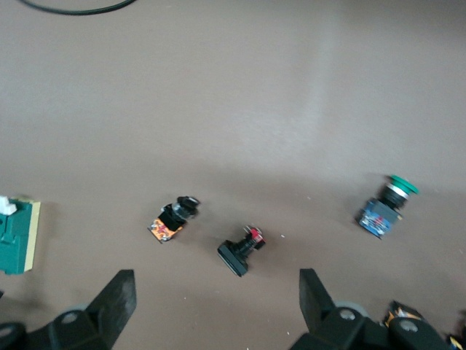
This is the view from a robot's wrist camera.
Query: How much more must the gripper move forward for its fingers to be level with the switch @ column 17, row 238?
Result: ~28.3 centimeters.
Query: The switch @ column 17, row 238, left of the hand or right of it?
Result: Left.
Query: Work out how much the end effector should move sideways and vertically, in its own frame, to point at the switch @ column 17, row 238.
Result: Left: 33.8 centimeters, down: 7.3 centimeters.
